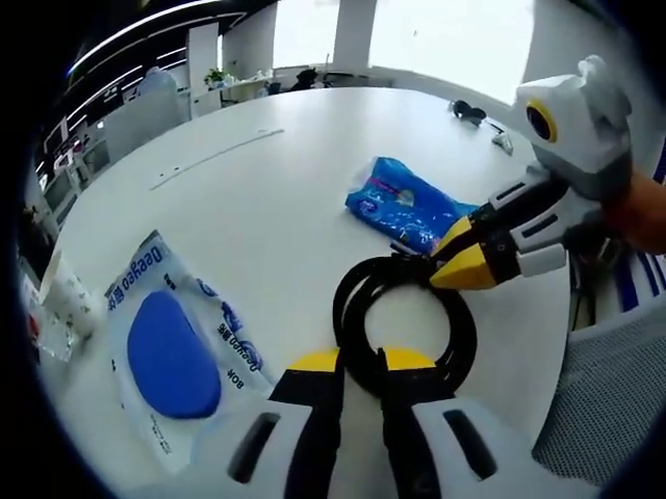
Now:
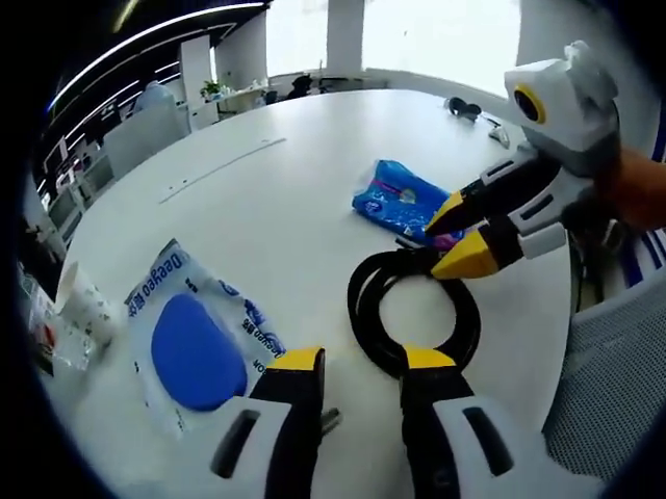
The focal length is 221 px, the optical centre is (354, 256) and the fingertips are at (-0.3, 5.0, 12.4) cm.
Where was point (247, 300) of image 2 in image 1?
[224, 303]
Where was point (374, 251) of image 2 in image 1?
[366, 255]
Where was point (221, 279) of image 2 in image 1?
[199, 277]
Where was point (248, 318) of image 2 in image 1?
[224, 323]
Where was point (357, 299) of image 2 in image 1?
[343, 309]
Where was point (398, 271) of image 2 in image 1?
[389, 279]
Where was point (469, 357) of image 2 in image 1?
[466, 372]
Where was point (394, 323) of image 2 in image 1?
[380, 336]
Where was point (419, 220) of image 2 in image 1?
[417, 225]
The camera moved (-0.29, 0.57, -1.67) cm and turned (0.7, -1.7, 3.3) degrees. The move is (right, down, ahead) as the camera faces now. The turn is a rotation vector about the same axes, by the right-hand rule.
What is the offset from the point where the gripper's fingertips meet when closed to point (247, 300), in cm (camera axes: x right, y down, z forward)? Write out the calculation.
In image 1: (224, 303)
Lens distortion: too large to triangulate
Depth ≈ 15.6 cm
Right of the camera ≈ -8.4 cm
Down from the camera ≈ 3.5 cm
Offset = (right, down, depth) - fingertips = (-8.4, 3.5, 15.6) - (-0.3, 5.0, 12.4) = (-8.1, -1.5, 3.2) cm
If I closed now, would that point be between the fingertips? no
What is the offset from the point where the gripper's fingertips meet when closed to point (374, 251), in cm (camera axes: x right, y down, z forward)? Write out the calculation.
In image 1: (366, 255)
Lens distortion: small
Without the rotation = (366, 255) rotated by (-0.7, 1.7, -3.3) degrees = (373, 257)
Parallax in y = 257 - 251 = 6 px, too small to triangulate
Depth ≈ 20.6 cm
Right of the camera = (x - centre x) × depth / focal length = (374 - 354) × 20.6 / 221 = 1.9 cm
Down from the camera = (y - centre y) × depth / focal length = (251 - 256) × 20.6 / 221 = -0.5 cm
Offset = (right, down, depth) - fingertips = (1.9, -0.5, 20.6) - (-0.3, 5.0, 12.4) = (2.2, -5.5, 8.2) cm
If I closed now, would that point be between the fingertips? no
